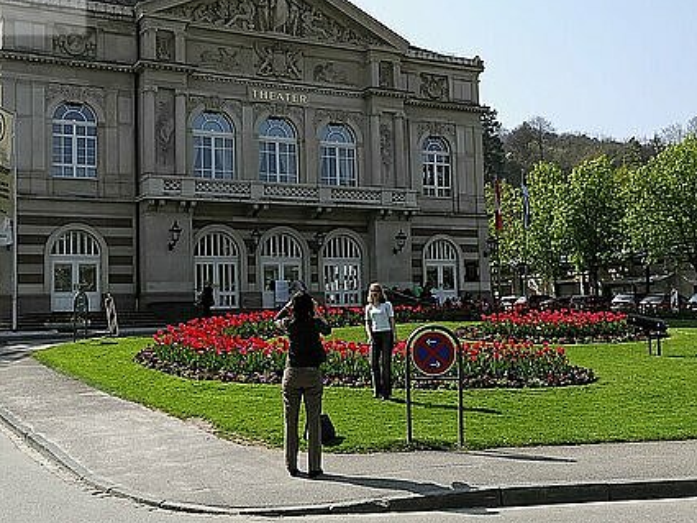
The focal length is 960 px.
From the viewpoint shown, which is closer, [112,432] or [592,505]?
[592,505]

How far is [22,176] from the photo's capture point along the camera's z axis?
146 feet

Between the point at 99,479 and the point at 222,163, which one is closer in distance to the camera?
the point at 99,479

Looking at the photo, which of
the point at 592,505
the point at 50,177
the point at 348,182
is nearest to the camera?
the point at 592,505

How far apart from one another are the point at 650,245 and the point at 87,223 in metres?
40.9

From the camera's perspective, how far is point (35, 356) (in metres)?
26.4

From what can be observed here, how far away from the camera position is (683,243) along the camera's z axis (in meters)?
67.7

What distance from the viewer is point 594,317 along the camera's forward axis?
29.3 metres

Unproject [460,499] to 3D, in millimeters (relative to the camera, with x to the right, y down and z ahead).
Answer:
(1126, 2401, 9786)

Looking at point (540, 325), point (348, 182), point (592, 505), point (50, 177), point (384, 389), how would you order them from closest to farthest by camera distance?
point (592, 505)
point (384, 389)
point (540, 325)
point (50, 177)
point (348, 182)

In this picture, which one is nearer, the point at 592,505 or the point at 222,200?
the point at 592,505

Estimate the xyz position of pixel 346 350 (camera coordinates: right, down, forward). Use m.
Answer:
(-0.03, 1.78, 19.40)

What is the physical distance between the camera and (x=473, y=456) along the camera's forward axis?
38.6 feet

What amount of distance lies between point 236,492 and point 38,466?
11.6 feet

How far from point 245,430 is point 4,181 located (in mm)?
31087

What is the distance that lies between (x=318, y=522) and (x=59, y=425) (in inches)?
294

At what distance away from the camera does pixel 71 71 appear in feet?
152

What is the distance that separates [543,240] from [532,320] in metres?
52.7

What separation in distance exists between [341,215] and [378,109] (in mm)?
6591

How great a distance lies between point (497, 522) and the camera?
29.7ft

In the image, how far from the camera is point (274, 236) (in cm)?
5048

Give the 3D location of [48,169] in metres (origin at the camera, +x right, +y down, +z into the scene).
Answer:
(-14.26, -4.36, 45.32)

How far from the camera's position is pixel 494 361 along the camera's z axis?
18614 millimetres
